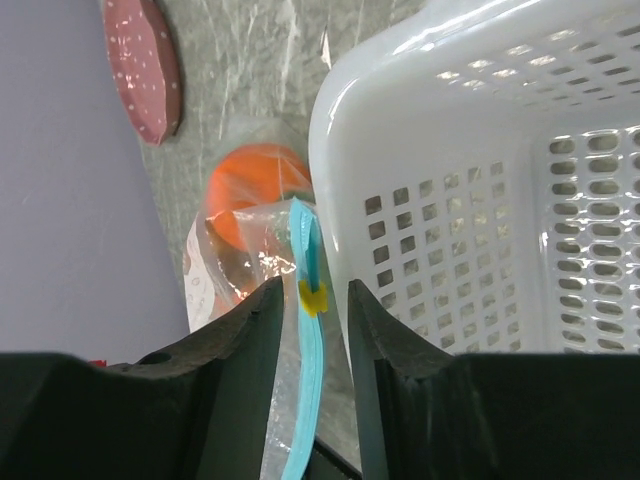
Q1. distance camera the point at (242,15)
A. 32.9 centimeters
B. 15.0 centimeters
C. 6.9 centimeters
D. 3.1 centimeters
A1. A

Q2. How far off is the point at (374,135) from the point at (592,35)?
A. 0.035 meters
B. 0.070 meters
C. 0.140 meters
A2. B

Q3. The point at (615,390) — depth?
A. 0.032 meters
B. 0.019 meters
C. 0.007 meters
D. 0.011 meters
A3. A

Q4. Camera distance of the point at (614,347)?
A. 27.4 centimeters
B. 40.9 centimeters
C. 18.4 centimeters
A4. C

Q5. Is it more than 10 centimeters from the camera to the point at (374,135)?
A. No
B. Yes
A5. B

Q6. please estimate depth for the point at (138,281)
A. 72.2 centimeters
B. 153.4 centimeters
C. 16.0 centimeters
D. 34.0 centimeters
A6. A

